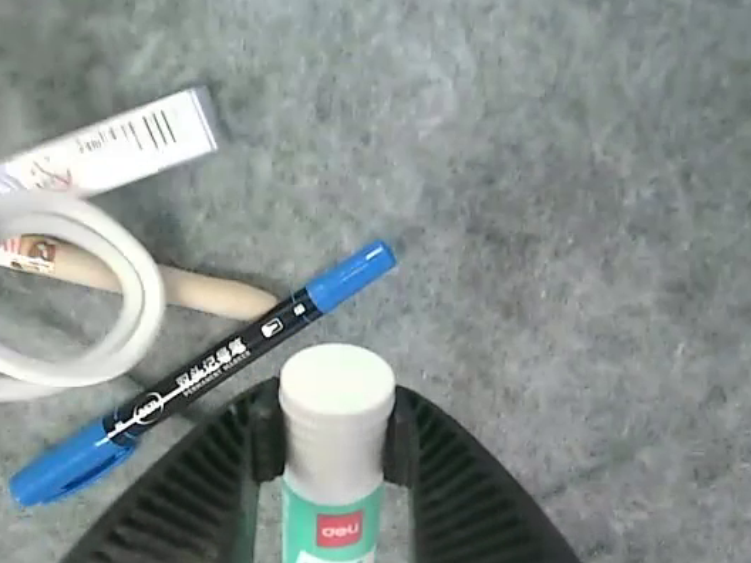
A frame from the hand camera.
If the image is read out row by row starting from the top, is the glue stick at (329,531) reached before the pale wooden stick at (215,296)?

no

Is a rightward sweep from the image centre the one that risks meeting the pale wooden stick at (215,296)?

no

